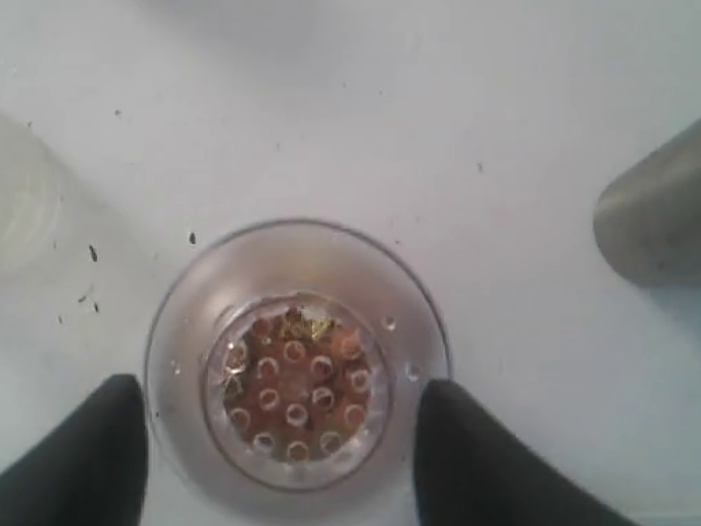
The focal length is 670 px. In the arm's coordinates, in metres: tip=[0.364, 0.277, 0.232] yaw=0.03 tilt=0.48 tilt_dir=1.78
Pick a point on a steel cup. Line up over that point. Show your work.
Steel cup: at (657, 213)
Where the gripper would land: (306, 382)
Gap right in the picture ~ 0.141 m
Gap up in the picture ~ 0.075 m
Picture right, in the arm's axes = (cos(yaw), sin(yaw)) = (cos(0.03), sin(0.03)) = (1.000, 0.030)
Picture up, in the arm's axes = (-sin(yaw), cos(yaw)) = (-0.030, 1.000)
Move = gap right * picture right + gap up * picture up = 0.141 * (1.000, 0.030) + 0.075 * (-0.030, 1.000) = (0.139, 0.079) m
New position = tip + move = (0.364, 0.277) + (0.139, 0.079) = (0.503, 0.356) m
Distance to move = sqrt(0.139**2 + 0.079**2) = 0.160 m
Already lined up (within 0.02 m)? 0.160 >= 0.02, so no
